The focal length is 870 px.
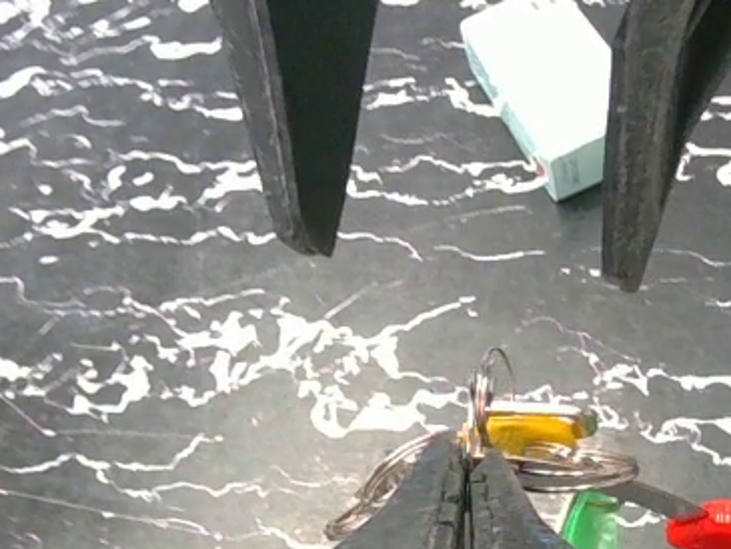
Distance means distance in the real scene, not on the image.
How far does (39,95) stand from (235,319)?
0.270m

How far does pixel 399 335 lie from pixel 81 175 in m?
0.251

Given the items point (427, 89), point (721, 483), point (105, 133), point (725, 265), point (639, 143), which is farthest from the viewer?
point (105, 133)

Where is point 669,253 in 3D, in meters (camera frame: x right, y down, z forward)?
(0.136, -0.010, 0.374)

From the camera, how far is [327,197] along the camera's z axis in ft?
0.505

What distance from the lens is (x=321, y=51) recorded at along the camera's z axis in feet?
0.488

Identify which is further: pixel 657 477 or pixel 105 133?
pixel 105 133

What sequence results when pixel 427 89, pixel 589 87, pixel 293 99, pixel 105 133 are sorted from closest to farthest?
pixel 293 99 < pixel 589 87 < pixel 427 89 < pixel 105 133

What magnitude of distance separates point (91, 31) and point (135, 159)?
15.3 centimetres

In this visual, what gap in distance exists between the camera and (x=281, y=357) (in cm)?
41.4

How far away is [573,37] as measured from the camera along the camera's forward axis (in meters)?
0.427

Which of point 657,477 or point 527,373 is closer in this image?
point 657,477

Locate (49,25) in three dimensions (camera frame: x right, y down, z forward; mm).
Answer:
(-221, -175, 665)

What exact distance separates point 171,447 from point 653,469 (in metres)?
0.217

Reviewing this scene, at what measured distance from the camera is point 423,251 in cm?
42.3

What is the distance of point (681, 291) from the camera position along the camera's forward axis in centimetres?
36.1

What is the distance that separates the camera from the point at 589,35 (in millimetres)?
424

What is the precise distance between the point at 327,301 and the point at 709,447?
0.631ft

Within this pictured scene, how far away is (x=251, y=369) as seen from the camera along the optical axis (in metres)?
0.415

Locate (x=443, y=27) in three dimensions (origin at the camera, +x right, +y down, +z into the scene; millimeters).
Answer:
(48, -143, 518)

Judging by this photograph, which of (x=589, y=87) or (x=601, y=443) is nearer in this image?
(x=601, y=443)

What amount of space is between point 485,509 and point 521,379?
10.36 inches

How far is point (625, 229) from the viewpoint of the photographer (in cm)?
12.5
